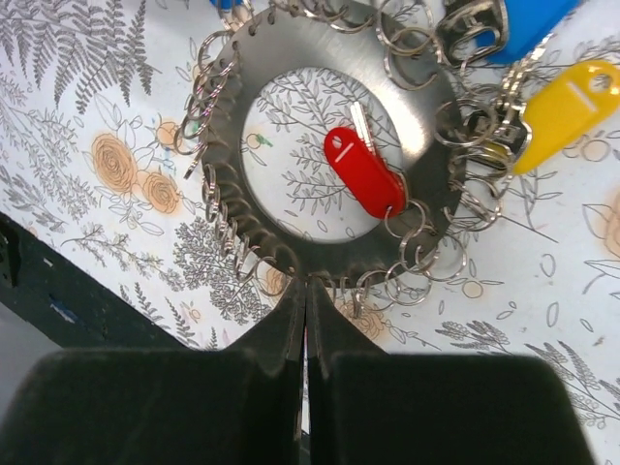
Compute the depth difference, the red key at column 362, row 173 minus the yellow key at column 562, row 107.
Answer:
About 0.037 metres.
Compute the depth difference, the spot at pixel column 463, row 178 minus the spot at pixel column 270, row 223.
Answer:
About -0.052 metres.
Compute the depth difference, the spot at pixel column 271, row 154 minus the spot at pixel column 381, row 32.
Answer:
About 0.043 metres.
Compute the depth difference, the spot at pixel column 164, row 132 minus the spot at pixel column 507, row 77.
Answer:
About 0.080 metres.
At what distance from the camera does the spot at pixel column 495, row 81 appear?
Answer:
About 0.145 metres.
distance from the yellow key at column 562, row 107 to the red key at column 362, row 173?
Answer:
About 0.079 metres.
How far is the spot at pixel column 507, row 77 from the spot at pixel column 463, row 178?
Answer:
About 0.041 metres.
